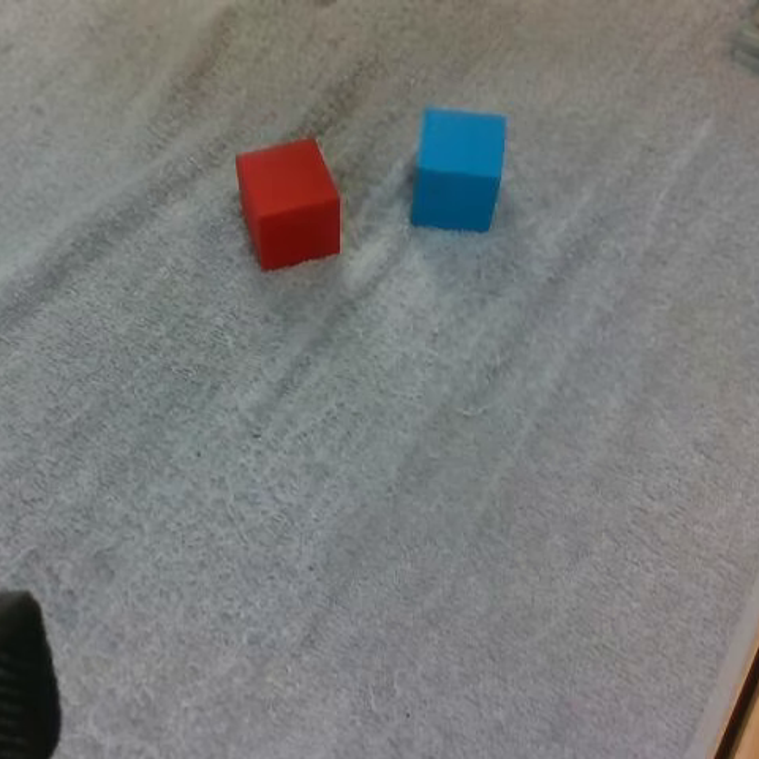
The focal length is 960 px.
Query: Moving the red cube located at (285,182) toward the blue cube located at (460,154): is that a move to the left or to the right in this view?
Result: right
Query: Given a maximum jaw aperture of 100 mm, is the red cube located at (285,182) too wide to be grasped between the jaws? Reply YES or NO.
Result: NO
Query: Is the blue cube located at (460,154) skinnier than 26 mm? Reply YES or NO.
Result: NO
